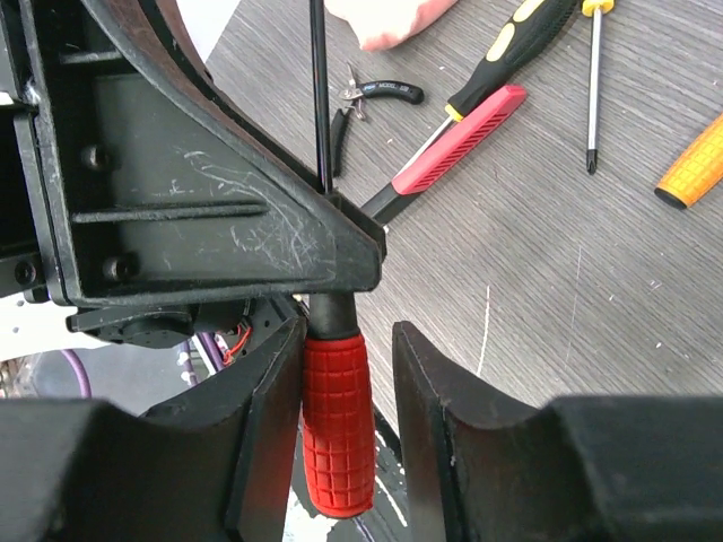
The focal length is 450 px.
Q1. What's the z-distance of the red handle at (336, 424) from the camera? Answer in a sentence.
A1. From where the picture was taken, the red handle at (336, 424) is about 0.128 m away.

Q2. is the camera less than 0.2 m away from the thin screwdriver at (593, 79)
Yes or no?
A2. No.

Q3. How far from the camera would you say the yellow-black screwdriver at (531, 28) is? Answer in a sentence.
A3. The yellow-black screwdriver at (531, 28) sits 0.270 m from the camera.

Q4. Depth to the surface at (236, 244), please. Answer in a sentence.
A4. Along the camera's viewing axis, the surface at (236, 244) is 0.120 m out.

